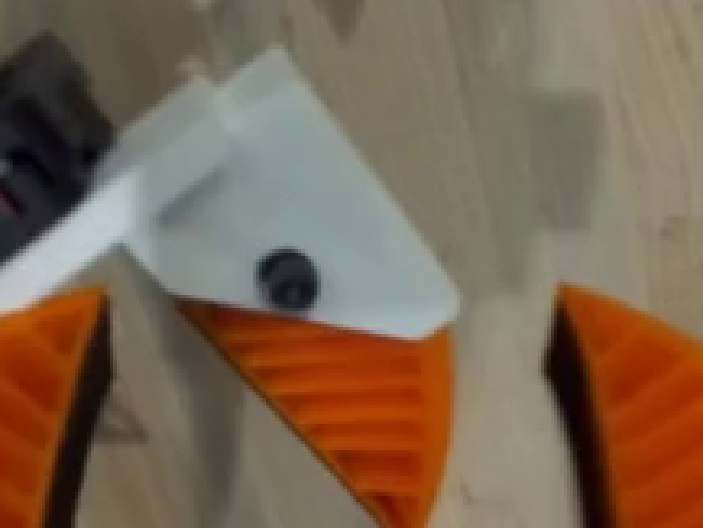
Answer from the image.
Which one is less deep in the scene, the spot at pixel [345, 50] or the spot at pixel [225, 510]?
=> the spot at pixel [345, 50]
For this photo, is the spot at pixel [160, 34] or the spot at pixel [221, 477] closer to the camera?
=> the spot at pixel [160, 34]
Quick one: depth of the spot at pixel [66, 205]?
=> 18.2 cm
Along the viewing direction, how far away is the spot at pixel [613, 111]?
=> 37.2 cm
depth from camera for the spot at pixel [545, 192]
=> 38.1 cm
What's the as-the-crow-flies distance from the spot at pixel [225, 510] to the spot at pixel [345, 50]?
=> 17.2 cm
Based on this photo, what's the distance between the spot at pixel [66, 205] and the spot at pixel [613, 111]?
=> 23.1 cm
Kindly provide the distance between the spot at pixel [221, 477] and the spot at pixel [160, 34].
=> 15.9 cm
